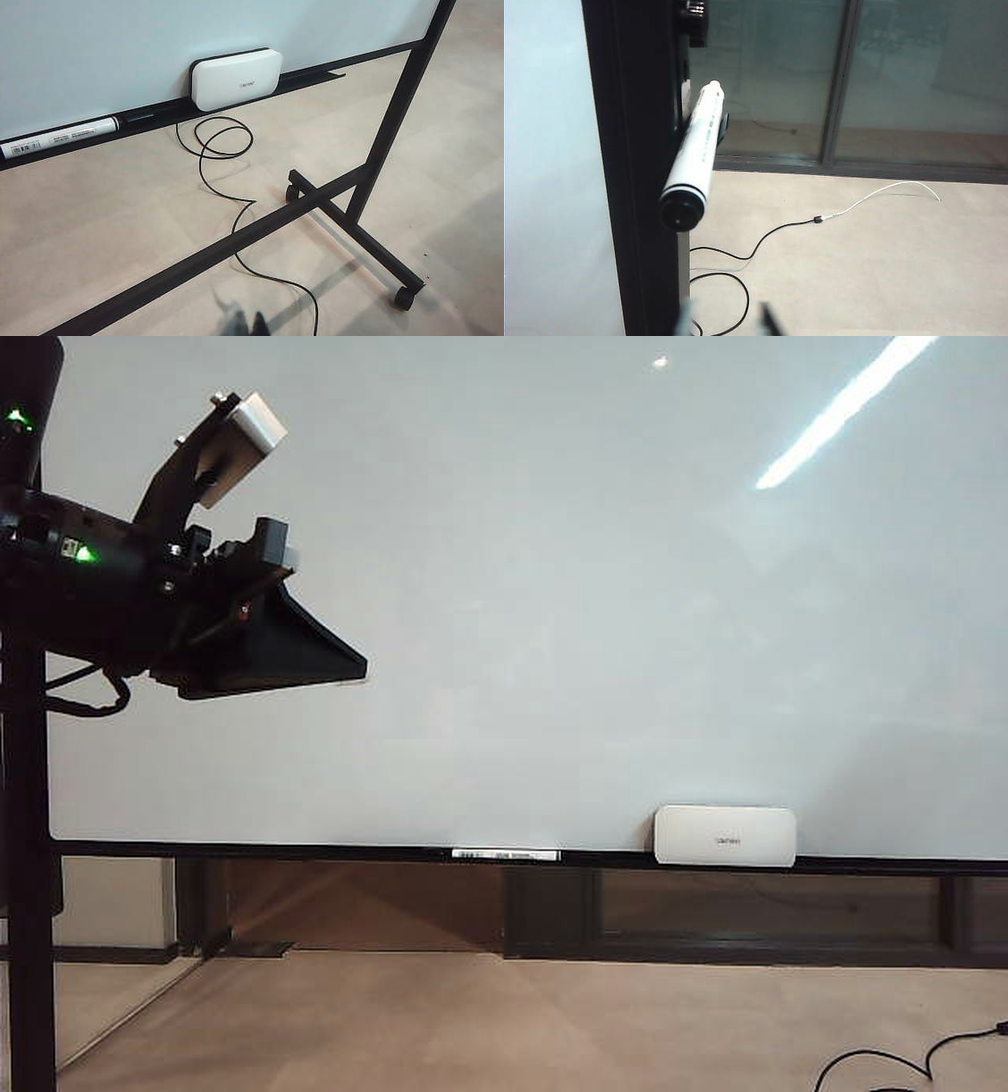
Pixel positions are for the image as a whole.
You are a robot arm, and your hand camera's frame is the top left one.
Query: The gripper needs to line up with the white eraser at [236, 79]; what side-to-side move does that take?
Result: 5.6 cm to the left
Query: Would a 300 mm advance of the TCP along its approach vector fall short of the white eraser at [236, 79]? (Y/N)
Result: Y
